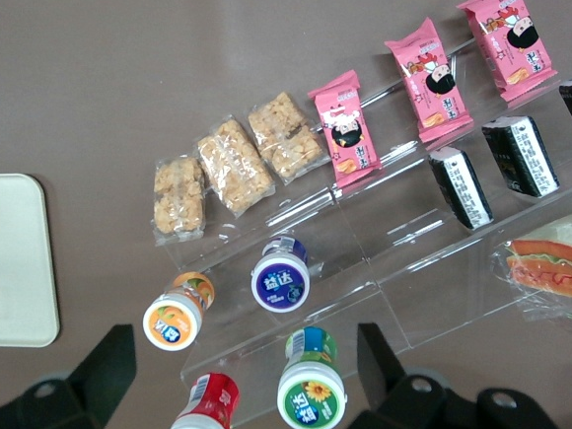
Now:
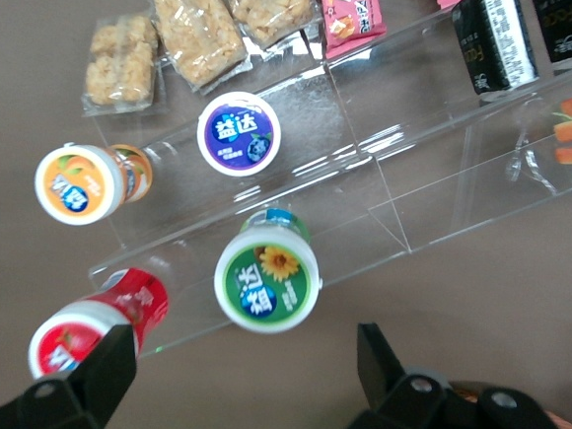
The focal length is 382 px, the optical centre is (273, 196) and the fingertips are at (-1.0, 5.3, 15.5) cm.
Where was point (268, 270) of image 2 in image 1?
[311, 395]
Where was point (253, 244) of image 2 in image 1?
[300, 380]
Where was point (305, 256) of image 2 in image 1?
[334, 386]
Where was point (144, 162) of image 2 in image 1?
[208, 285]
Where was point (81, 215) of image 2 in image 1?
[175, 344]
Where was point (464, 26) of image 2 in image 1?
[437, 177]
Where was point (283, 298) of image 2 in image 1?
[322, 412]
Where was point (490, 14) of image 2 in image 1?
[452, 179]
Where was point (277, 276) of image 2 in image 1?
[317, 399]
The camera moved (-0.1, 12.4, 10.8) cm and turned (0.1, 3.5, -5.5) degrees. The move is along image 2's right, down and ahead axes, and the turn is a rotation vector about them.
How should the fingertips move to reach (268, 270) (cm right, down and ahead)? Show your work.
Match in image 1: (311, 395)
Lens distortion: small
Corrected for the turn = (311, 395) rotated by (-0.1, -3.5, 5.5) degrees = (268, 397)
Disparity in y = 397 - 270 = 127 px
Pixels from centre = 397 - 196 = 201 px
Depth = (focal length * move down - pixels from centre * move ahead) / disparity = (382 * 12.4 - 201 * 10.8) / 127 = (4736.8 - 2170.8) / 127 = 2566 / 127 = 20.2 cm
Right of the camera = (x - centre x) * depth / focal length = (268 - 273) * 20.2 / 382 = -0.3 cm
Down from the camera = (y - centre y) * depth / focal length = (270 - 196) * 20.2 / 382 = 3.9 cm
Offset = (right, down, depth) - fingertips = (-0.3, 3.9, 20.2) - (-1.0, 5.3, 15.5) = (0.7, -1.4, 4.7) cm
Between the fingers? no
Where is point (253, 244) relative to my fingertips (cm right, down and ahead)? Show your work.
Match in image 1: (300, 380)
Lens distortion: small
Corrected for the turn = (300, 380) rotated by (-0.1, -3.5, 5.5) degrees = (259, 381)
Disparity in y = 381 - 244 = 137 px
Pixels from centre = 381 - 196 = 185 px
Depth = (focal length * move down - pixels from centre * move ahead) / disparity = (382 * 12.4 - 185 * 10.8) / 137 = (4736.8 - 1998) / 137 = 2738.8 / 137 = 20.0 cm
Right of the camera = (x - centre x) * depth / focal length = (253 - 273) * 20.0 / 382 = -1.0 cm
Down from the camera = (y - centre y) * depth / focal length = (244 - 196) * 20.0 / 382 = 2.5 cm
Offset = (right, down, depth) - fingertips = (-1.0, 2.5, 20.0) - (-1.0, 5.3, 15.5) = (0.0, -2.8, 4.5) cm
Between the fingers? no
